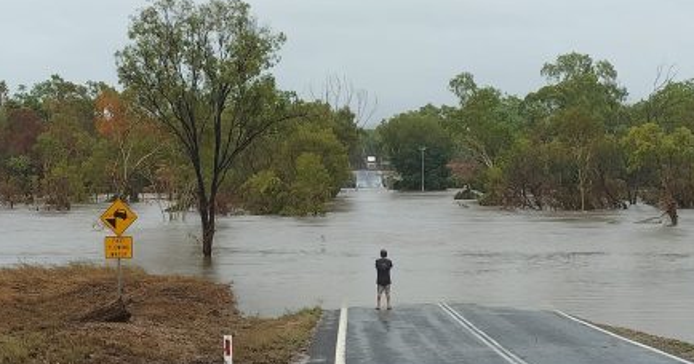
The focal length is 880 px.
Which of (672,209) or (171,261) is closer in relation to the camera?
(171,261)

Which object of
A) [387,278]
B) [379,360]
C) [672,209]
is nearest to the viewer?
[379,360]

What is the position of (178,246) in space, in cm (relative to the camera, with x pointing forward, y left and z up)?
(4954, 938, -361)

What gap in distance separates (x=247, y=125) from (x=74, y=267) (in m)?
12.5

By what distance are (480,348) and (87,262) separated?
25.6m

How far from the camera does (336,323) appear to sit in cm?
2166

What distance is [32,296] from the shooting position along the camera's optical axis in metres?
25.7

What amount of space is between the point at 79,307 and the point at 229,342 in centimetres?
1093

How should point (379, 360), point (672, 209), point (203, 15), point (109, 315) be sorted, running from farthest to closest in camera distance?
point (672, 209)
point (203, 15)
point (109, 315)
point (379, 360)

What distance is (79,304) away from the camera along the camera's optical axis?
23.1 m

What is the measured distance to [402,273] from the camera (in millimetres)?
35870

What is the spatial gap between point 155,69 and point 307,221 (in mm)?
39557

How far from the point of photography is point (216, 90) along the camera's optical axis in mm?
40341

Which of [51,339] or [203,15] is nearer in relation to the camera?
[51,339]

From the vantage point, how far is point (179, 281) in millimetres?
29842

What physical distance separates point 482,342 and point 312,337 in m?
3.72

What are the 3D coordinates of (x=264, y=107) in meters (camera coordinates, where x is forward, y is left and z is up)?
(41.73, 3.87, 3.50)

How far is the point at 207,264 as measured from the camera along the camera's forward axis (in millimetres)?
39826

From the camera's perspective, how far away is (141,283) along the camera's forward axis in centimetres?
2869

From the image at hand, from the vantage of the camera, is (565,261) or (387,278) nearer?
(387,278)

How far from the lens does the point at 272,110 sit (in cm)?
4215

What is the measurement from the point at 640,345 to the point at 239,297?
47.0ft

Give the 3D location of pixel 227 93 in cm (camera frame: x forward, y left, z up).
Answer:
(4038, 540, 403)
